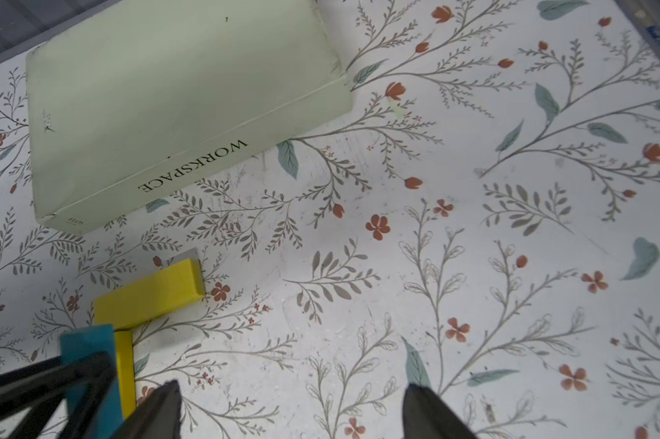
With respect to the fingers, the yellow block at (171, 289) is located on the left.
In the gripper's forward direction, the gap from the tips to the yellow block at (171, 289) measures 138 millimeters.
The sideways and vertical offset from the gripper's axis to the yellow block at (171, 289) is 96 millimeters left and 69 millimeters down.
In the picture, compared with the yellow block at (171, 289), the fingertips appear lower.
